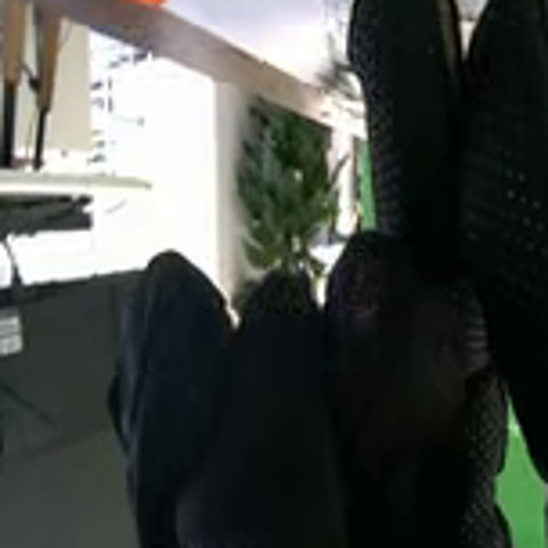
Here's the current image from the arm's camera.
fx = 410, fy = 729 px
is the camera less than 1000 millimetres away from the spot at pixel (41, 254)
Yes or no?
Yes.
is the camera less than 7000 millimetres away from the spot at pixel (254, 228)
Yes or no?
Yes.
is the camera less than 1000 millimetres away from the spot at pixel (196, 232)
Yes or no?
No.
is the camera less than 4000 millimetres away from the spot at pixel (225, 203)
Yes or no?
Yes.
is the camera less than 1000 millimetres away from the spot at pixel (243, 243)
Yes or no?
No.
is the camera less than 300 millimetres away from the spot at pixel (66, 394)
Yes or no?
No.
